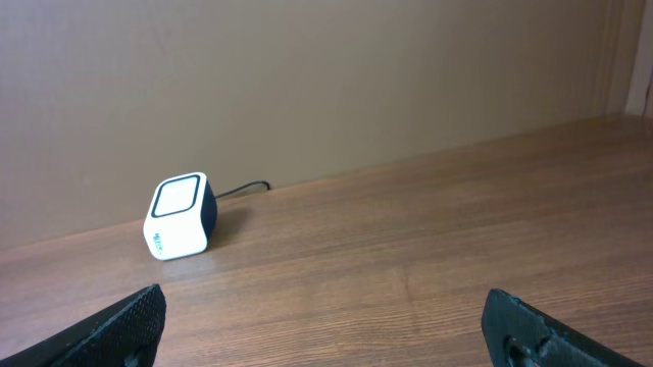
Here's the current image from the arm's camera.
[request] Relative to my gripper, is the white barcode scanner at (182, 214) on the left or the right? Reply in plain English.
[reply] The white barcode scanner at (182, 214) is positioned to the gripper's left.
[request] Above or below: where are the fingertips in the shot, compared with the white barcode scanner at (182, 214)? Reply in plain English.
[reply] The fingertips appear below the white barcode scanner at (182, 214) in the shot.
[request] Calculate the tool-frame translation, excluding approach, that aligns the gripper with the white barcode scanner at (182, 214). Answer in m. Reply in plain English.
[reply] The sideways and vertical offset from the gripper's axis to the white barcode scanner at (182, 214) is 0.209 metres left and 0.172 metres down.
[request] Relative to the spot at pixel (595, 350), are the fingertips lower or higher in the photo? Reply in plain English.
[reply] In the photo, the fingertips appear higher than the spot at pixel (595, 350).
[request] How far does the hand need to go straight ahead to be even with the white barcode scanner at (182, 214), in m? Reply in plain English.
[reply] Along the gripper's pointing direction, the white barcode scanner at (182, 214) lies ahead of the fingertips by 0.346 metres.
